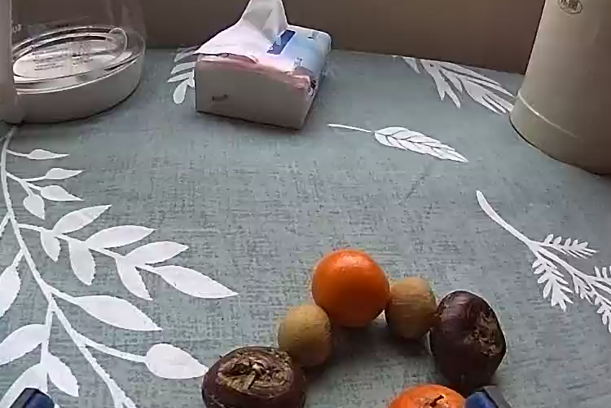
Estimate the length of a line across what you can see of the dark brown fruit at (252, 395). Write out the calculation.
True size ≈ 4.0 cm
Edges: (202, 395), (305, 395)
Size in the image = 305 - 202 = 103 px
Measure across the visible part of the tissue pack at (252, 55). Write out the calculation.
True size ≈ 10.3 cm
Edges: (200, 46), (323, 69)
Size in the image = sqrt((323 - 200)^2 + (69 - 46)^2) = 125 px
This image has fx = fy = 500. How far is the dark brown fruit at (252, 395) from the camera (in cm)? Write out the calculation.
Depth = focal length * true size / size in the image = 500 * 4.0 / 103 = 19.4 cm
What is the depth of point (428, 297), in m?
0.228
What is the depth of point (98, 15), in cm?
37.7
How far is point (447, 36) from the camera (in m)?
0.595
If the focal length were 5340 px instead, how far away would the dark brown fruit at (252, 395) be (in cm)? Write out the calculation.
Depth = focal length * true size / size in the image = 5340 * 4.0 / 103 = 207.4 cm
